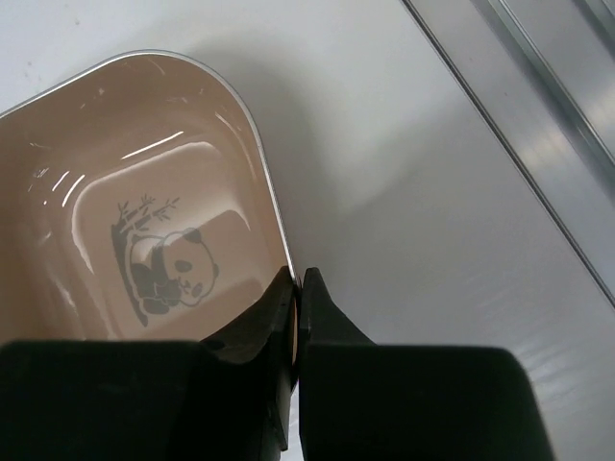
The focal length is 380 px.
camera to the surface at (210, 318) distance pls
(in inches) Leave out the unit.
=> 6.8
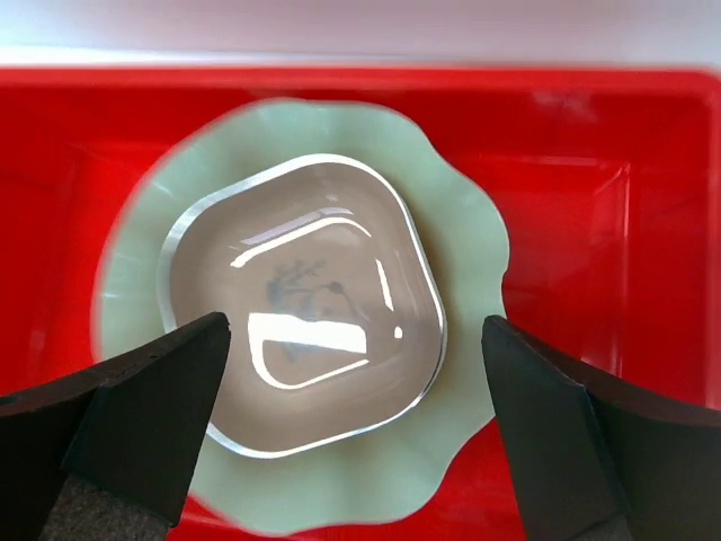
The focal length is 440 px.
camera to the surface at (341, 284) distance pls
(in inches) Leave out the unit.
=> 10.2
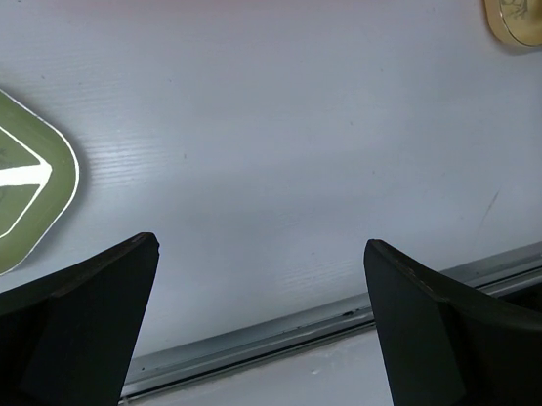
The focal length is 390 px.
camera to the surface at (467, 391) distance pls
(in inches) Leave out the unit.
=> 2.8
